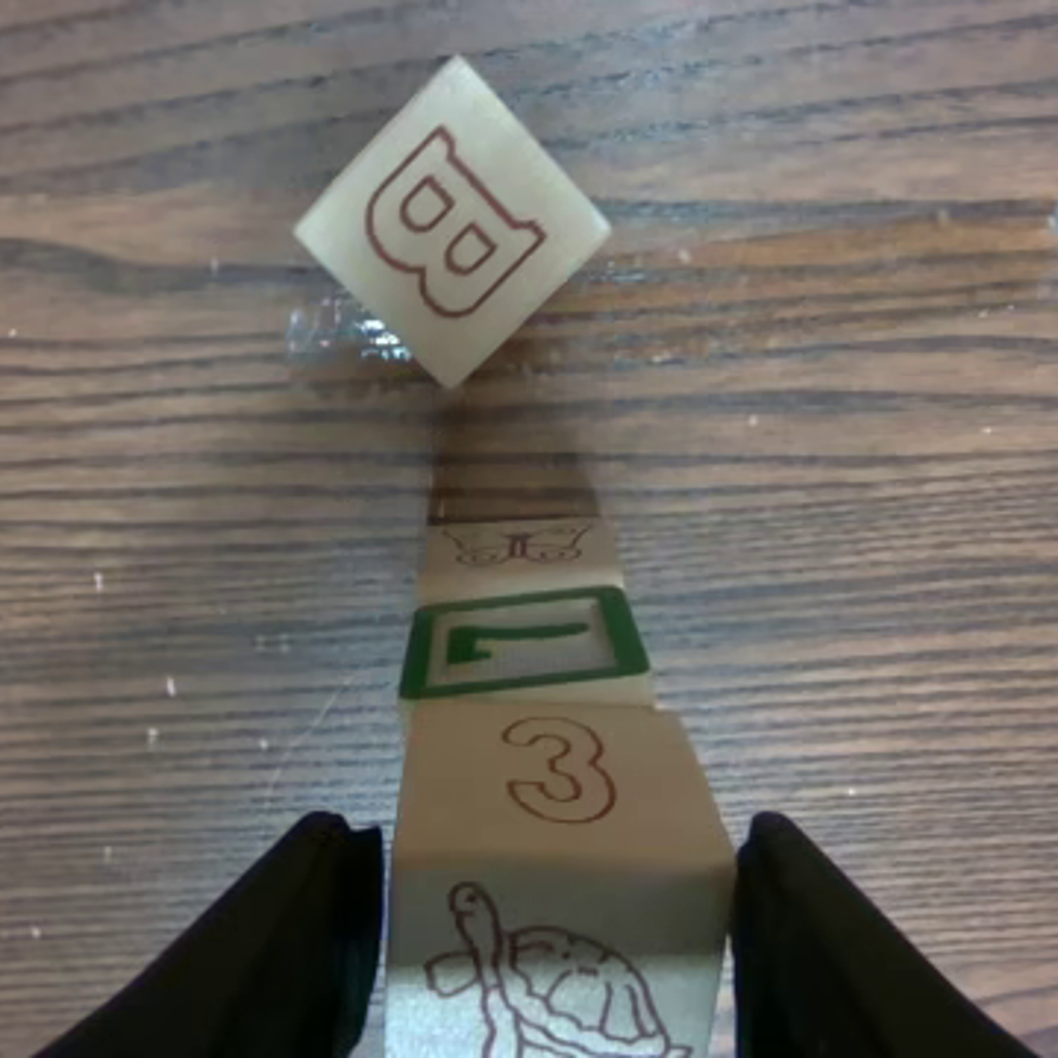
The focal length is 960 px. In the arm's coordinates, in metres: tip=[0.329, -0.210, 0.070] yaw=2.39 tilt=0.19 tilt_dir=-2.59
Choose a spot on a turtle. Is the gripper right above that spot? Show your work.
Turtle: at (568, 1009)
Spot straight below the gripper: (514, 868)
Gap right in the picture ≈ 0.005 m
Gap up in the picture ≈ -0.005 m
Picture right, in the arm's axes = (cos(yaw), sin(yaw)) = (cos(2.39), sin(2.39)) = (-0.731, 0.683)
Picture up, in the arm's axes = (-sin(yaw), cos(yaw)) = (-0.683, -0.731)
Move = gap right × picture right + gap up × picture up = 0.005 × (-0.731, 0.683) + (-0.005) × (-0.683, -0.731) = (0.000, 0.007) m
Target = tip + move = (0.329, -0.210) + (0.000, 0.007) = (0.329, -0.203) m
Length of the move = √(0.000² + 0.007²) = 0.007 m
Lined up (within 0.02 m)? 0.007 < 0.02, so yes
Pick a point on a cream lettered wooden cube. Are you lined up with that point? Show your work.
Cream lettered wooden cube: at (451, 224)
Spot straight below the gripper: (514, 868)
Gap right in the picture ≈ -0.006 m
Gap up in the picture ≈ 0.062 m
Picture right, in the arm's axes = (cos(yaw), sin(yaw)) = (cos(2.39), sin(2.39)) = (-0.731, 0.683)
Picture up, in the arm's axes = (-sin(yaw), cos(yaw)) = (-0.683, -0.731)
Move = gap right × picture right + gap up × picture up = -0.006 × (-0.731, 0.683) + 0.062 × (-0.683, -0.731) = (-0.038, -0.049) m
Target = tip + move = (0.329, -0.210) + (-0.038, -0.049) = (0.291, -0.259) m
Length of the move = √((-0.038)² + (-0.049)²) = 0.062 m
Lined up (within 0.02 m)? 0.062 ≥ 0.02, so no
